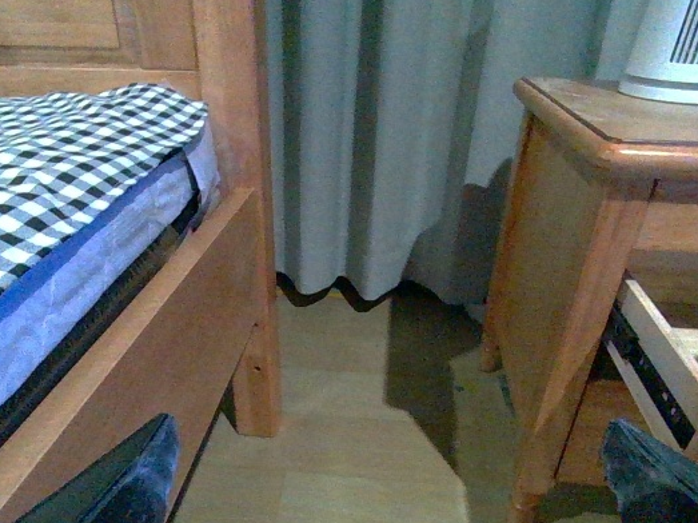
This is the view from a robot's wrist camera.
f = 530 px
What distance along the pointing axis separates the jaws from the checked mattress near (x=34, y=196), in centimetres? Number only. 22.4
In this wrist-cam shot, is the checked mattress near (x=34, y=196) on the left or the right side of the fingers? left
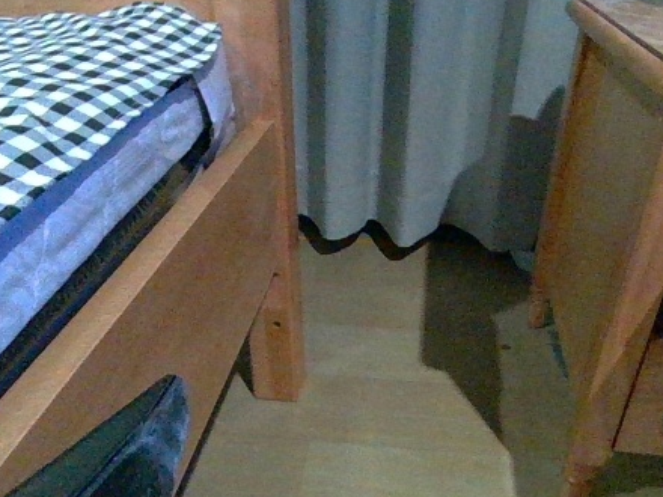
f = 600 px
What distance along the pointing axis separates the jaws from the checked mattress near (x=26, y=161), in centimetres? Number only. 20.2
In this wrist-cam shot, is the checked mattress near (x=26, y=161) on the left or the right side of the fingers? left
